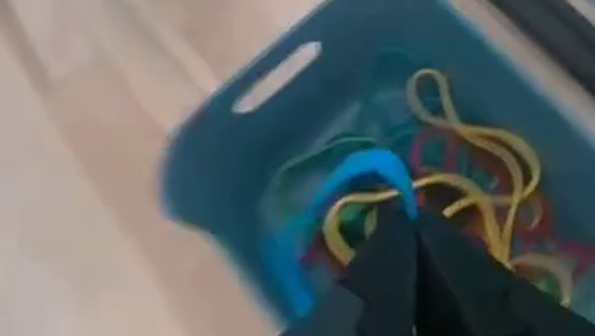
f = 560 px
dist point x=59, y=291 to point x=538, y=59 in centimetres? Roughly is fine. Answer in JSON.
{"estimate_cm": 29}
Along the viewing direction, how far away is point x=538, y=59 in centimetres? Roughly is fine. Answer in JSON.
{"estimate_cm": 29}
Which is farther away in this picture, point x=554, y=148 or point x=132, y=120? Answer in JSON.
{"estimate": "point x=132, y=120"}
